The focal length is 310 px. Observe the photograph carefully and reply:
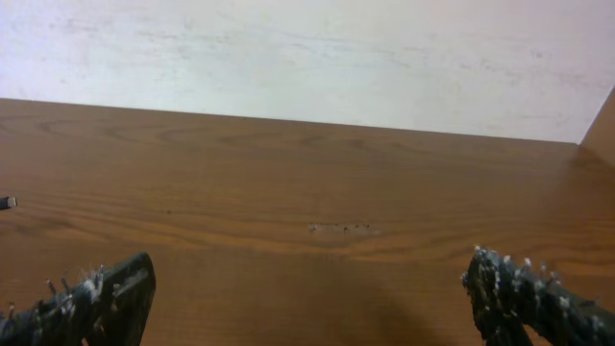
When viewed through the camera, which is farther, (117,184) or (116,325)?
(117,184)

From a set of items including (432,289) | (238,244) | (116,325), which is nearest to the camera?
(116,325)

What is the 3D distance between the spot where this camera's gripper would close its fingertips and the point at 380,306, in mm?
207

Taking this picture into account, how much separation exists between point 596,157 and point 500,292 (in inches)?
26.09

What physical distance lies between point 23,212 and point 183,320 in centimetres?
24.3

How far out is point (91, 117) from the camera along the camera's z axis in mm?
551

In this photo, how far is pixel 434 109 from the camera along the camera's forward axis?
1.814ft

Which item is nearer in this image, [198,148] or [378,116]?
[198,148]

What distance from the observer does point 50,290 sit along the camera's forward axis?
0.871 ft

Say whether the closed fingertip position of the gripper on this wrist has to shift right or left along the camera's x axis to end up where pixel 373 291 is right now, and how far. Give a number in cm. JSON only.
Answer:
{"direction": "right", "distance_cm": 6.3}

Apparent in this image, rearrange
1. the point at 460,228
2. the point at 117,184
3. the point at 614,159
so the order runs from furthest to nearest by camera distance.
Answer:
the point at 614,159 → the point at 117,184 → the point at 460,228

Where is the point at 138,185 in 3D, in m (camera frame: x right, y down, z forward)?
(-0.212, 0.017, 0.397)

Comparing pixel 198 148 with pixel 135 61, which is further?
pixel 135 61

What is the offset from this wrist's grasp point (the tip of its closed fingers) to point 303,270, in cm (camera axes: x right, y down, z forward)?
(-0.1, 6.1, 20.6)

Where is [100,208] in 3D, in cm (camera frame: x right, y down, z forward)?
(-23.6, 4.2, 35.7)

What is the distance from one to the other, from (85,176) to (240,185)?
204mm

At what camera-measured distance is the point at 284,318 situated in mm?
258

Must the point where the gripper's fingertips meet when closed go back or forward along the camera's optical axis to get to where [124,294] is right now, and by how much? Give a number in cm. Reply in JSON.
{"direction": "back", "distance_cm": 1.7}

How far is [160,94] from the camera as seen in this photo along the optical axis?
573mm

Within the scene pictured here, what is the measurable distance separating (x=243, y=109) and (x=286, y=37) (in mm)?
149

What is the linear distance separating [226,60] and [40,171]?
12.35 inches

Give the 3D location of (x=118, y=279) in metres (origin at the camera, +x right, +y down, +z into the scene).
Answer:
(-0.046, 0.027, 0.077)

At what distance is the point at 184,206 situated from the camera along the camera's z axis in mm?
368

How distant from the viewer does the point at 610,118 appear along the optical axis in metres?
0.530

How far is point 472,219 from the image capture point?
380mm

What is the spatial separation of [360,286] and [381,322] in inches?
1.44

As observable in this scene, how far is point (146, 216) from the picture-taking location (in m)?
0.350
